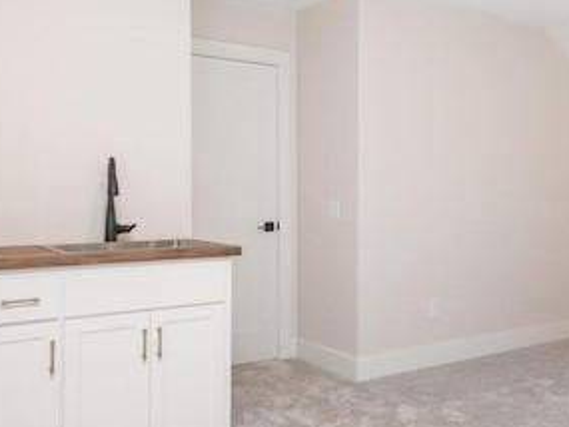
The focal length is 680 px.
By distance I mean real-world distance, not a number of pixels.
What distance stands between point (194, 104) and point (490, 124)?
80.0 inches

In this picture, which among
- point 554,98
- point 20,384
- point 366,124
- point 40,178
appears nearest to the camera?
point 20,384

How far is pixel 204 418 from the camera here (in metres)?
3.04

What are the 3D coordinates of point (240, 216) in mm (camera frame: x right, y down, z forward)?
(-270, 15, 4625)

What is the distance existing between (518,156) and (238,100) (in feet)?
6.74

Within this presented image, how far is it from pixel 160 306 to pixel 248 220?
5.83 ft

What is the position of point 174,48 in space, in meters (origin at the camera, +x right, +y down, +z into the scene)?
(-0.52, -0.82, 3.45)

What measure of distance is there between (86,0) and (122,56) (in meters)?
0.29

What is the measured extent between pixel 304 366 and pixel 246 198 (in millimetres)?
1172

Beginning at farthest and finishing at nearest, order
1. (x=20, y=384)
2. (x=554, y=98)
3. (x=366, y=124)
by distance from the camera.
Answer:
(x=554, y=98)
(x=366, y=124)
(x=20, y=384)

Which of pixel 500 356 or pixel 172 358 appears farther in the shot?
pixel 500 356

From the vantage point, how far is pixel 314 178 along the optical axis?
458 centimetres

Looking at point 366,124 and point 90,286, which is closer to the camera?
point 90,286

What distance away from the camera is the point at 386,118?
4222 mm

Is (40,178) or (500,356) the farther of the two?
(500,356)

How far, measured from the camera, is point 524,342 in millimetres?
4891

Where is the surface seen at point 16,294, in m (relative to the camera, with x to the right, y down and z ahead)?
(-0.95, 0.29, 2.67)

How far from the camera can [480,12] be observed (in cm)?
458

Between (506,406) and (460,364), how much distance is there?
89cm

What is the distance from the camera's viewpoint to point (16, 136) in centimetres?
313

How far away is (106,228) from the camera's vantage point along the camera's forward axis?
127 inches

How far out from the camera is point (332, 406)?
370 centimetres

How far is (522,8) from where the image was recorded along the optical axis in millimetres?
4428
